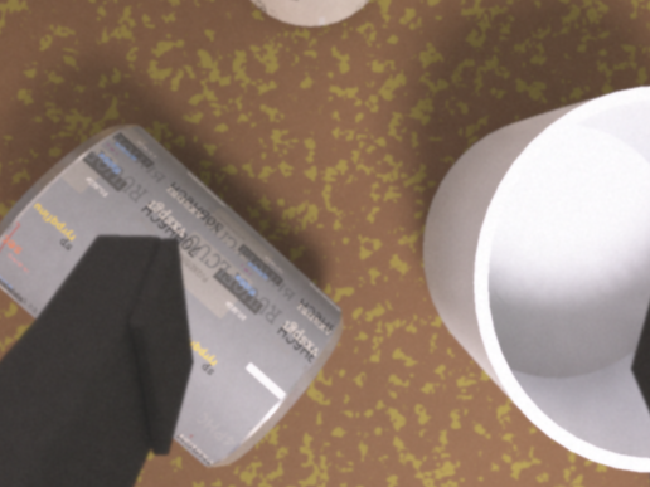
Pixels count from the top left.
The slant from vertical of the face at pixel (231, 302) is 63 deg.
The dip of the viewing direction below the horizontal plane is 85 deg.
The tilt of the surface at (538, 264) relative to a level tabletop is 0 deg.
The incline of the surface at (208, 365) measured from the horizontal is 3 deg.
